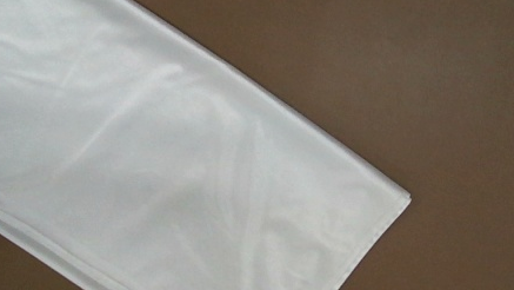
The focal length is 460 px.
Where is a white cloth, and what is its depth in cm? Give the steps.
Position in the image: (74, 122)
Opposite edges: (10, 240), (157, 19)
Span in the image = √((157 − 10)² + (240 − 19)²) = 265 px
Actual span ≈ 35.6 cm
Distance = focal length × actual span ÷ span in the image = 460 × 35.6 ÷ 265 = 61.8 cm
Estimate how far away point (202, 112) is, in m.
0.584
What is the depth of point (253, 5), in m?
0.571
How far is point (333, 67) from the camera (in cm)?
57.4
